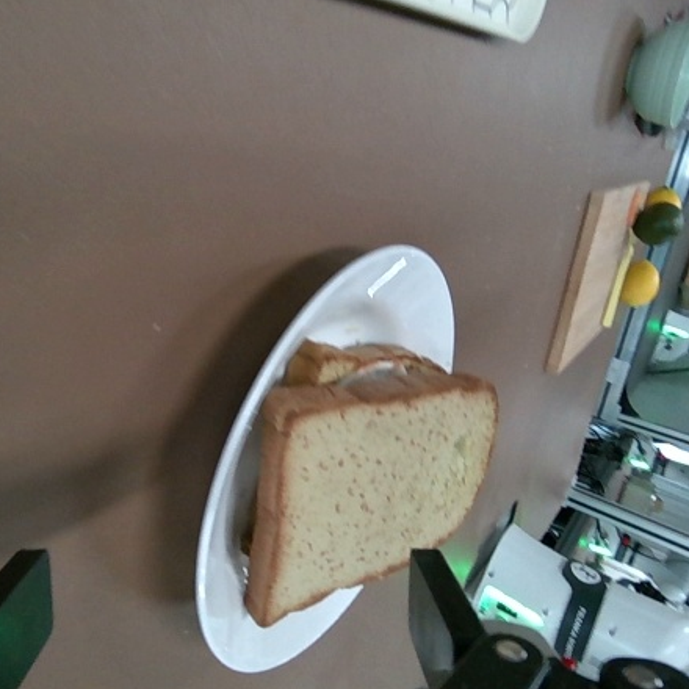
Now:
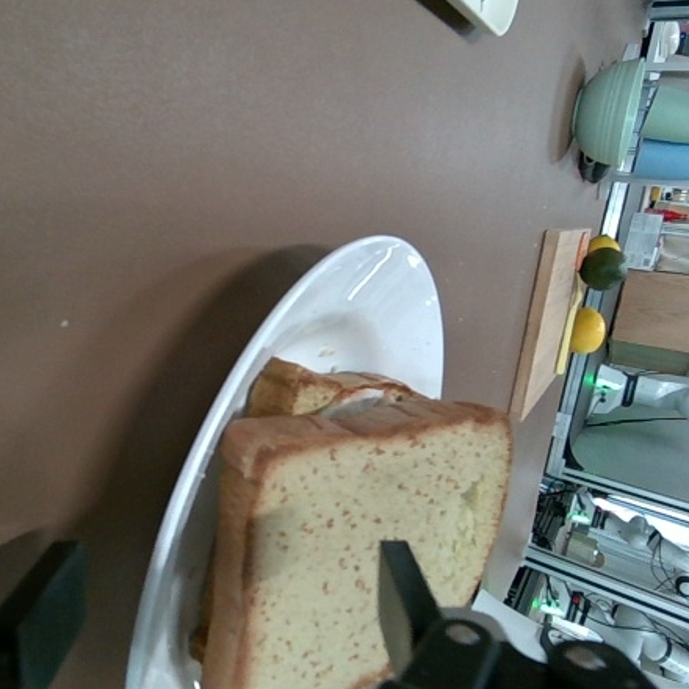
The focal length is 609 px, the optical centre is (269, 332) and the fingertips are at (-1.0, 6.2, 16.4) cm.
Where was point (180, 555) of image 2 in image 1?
[234, 480]
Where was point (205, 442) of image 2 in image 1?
[249, 406]
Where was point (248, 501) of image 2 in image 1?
[280, 446]
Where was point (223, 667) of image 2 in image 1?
[263, 557]
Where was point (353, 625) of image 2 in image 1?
[359, 536]
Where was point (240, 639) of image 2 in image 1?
[274, 539]
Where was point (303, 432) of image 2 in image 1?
[320, 399]
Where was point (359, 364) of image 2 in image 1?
[380, 337]
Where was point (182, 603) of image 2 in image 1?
[235, 514]
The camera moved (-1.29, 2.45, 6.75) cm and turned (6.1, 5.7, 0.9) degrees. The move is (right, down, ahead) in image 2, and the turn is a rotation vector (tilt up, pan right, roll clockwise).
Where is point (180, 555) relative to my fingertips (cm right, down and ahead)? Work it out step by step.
Match in image 1: (234, 480)
Lens distortion: small
Without the rotation = (234, 480) rotated by (-6.1, -5.7, -0.9) degrees = (173, 554)
Shift in x = 173 - 180 = -7 px, too small to triangulate
Depth ≈ 19.2 cm
Right of the camera = (x - centre x) * depth / focal length = (180 - 269) * 19.2 / 609 = -2.8 cm
Down from the camera = (y - centre y) * depth / focal length = (555 - 332) * 19.2 / 609 = 7.0 cm
Offset = (right, down, depth) - fingertips = (-2.8, 7.0, 19.2) - (-1.0, 6.2, 16.4) = (-1.8, 0.8, 2.8) cm
Between the fingers? no
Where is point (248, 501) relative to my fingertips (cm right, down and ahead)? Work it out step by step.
Match in image 1: (280, 446)
Lens distortion: small
Without the rotation = (280, 446) rotated by (-6.1, -5.7, -0.9) degrees = (221, 516)
Shift in x = 221 - 248 = -27 px
Pixels from centre = 221 - 269 = -48 px
Depth = (focal length * move right - pixels from centre * move ahead) / shift = (609 * (-1.29) - (-48) * 6.75) / (-27) = (-785.61 - (-324)) / (-27) = -461.61 / (-27) = 17.1 cm
Right of the camera = (x - centre x) * depth / focal length = (248 - 269) * 17.1 / 609 = -0.6 cm
Down from the camera = (y - centre y) * depth / focal length = (501 - 332) * 17.1 / 609 = 4.7 cm
Offset = (right, down, depth) - fingertips = (-0.6, 4.7, 17.1) - (-1.0, 6.2, 16.4) = (0.4, -1.5, 0.7) cm
Between the fingers? maybe
